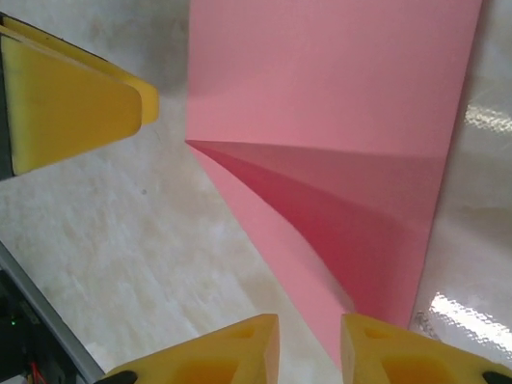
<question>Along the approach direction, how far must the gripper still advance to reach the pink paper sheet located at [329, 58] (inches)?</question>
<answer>3.1</answer>
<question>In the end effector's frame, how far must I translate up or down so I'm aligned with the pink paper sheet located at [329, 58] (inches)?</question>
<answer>up: 2.2</answer>
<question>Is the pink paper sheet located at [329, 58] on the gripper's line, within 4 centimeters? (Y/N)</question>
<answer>N.</answer>
